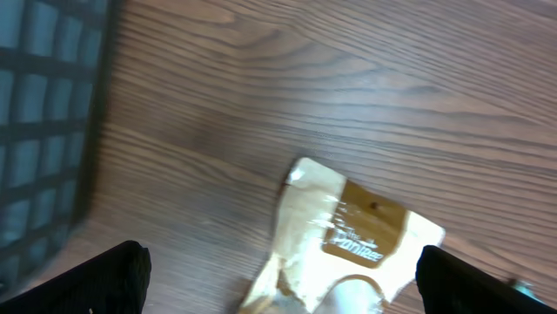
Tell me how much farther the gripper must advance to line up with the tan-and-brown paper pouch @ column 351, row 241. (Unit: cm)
About 11.1cm

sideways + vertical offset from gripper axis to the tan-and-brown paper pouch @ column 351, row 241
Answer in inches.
2.4in to the right / 3.7in down

